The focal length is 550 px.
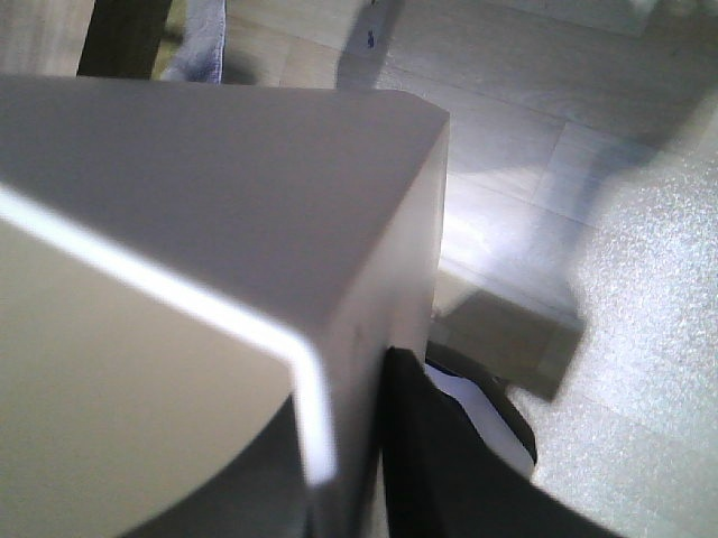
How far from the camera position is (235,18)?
1031 millimetres

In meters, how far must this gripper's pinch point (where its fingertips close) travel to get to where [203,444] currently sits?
0.186

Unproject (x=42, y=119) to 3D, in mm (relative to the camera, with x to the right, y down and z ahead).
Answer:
(-78, -32, 136)

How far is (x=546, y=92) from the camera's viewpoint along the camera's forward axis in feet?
2.397

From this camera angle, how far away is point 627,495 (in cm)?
76.1

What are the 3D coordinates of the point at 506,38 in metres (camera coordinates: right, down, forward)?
(0.194, -0.290, 0.761)

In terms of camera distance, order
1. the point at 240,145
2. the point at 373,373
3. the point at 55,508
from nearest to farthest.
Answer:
the point at 373,373, the point at 240,145, the point at 55,508

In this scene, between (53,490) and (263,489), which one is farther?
(53,490)

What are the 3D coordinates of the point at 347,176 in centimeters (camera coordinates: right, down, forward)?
(-0.5, -2.1, 15.7)

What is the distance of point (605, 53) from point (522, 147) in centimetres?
15.2

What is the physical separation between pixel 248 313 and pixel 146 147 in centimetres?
7.5

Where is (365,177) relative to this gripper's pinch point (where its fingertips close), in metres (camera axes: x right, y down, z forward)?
(0.000, -0.051, 0.039)

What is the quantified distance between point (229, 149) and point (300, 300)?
0.256ft

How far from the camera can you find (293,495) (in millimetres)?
66

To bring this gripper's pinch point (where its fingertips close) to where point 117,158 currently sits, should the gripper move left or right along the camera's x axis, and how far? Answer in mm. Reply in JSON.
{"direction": "left", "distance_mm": 56}

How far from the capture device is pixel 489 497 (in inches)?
2.63

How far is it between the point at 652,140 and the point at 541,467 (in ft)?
1.557

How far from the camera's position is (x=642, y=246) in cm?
73.4

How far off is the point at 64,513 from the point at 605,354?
0.705 metres

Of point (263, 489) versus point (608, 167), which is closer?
point (263, 489)

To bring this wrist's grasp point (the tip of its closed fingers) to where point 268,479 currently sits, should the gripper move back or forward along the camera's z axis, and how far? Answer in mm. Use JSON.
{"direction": "back", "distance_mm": 50}

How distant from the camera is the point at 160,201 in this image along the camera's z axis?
4.36 inches

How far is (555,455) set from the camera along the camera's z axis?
79.1 centimetres

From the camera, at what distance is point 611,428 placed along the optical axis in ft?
2.530

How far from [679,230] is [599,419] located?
0.918 feet

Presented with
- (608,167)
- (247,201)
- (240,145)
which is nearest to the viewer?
(247,201)

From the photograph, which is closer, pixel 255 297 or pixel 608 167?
pixel 255 297
